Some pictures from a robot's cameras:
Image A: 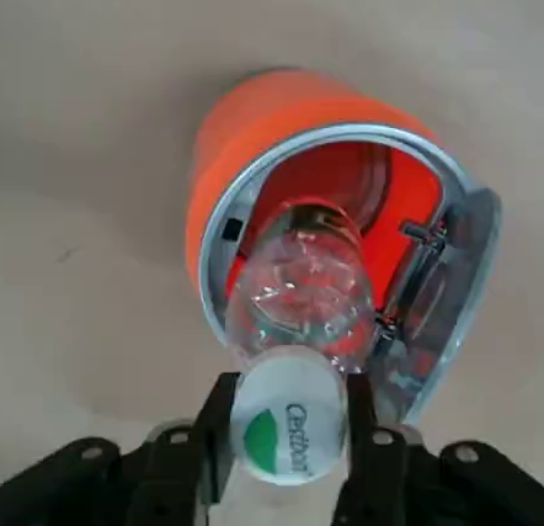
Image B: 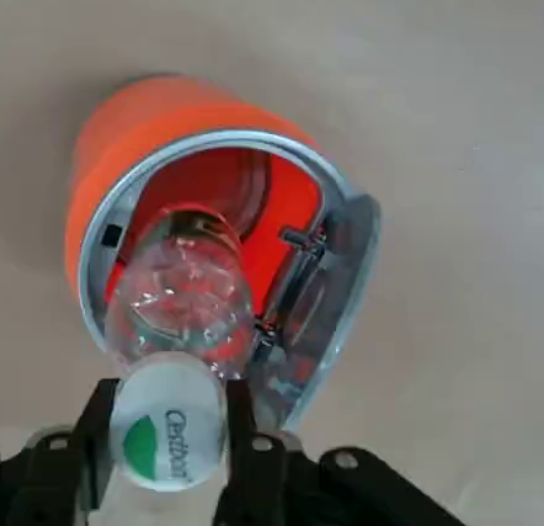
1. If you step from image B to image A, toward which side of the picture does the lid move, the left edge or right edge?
right edge
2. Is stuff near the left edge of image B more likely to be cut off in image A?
no
